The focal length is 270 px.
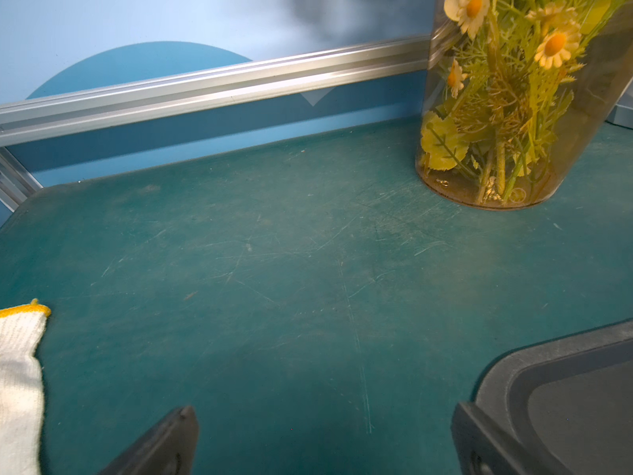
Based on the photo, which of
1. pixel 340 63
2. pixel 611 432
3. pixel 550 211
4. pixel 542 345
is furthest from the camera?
pixel 340 63

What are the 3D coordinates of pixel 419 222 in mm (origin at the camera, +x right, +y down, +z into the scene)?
(94, -12, 240)

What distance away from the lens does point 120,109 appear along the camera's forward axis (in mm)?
313

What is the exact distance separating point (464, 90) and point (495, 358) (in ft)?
0.605

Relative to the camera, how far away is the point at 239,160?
0.348m

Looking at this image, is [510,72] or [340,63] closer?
[510,72]

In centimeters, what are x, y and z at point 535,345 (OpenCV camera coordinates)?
(13.7, 6.4, 15.8)

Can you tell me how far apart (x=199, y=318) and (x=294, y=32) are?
1.055 ft

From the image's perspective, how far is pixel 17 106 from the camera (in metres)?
0.294

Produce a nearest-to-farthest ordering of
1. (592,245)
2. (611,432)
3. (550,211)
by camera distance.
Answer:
(611,432) → (592,245) → (550,211)

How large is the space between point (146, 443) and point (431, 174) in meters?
0.278

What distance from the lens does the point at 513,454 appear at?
62 mm

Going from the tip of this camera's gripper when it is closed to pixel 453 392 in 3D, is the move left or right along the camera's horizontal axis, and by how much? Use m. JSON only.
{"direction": "right", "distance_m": 0.075}

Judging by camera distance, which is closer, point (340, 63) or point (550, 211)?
point (550, 211)

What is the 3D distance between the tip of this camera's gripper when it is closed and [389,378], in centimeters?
7.8

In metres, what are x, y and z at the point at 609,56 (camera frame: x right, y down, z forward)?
(0.179, -0.104, 0.163)

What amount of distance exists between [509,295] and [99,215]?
0.396m

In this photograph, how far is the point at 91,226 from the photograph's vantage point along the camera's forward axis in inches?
11.35

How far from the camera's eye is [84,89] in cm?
33.3

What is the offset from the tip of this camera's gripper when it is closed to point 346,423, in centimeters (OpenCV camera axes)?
(1.3, 4.0, 5.0)

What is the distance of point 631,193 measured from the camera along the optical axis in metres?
0.239

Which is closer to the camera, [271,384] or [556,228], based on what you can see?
[271,384]

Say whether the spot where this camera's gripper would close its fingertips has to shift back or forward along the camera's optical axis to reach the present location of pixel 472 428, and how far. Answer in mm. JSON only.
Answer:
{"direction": "back", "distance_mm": 18}

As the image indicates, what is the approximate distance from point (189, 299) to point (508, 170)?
28.0 centimetres

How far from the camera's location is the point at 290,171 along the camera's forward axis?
1.041 ft

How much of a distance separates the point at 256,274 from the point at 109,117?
0.248 meters

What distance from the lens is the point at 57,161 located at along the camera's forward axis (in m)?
0.362
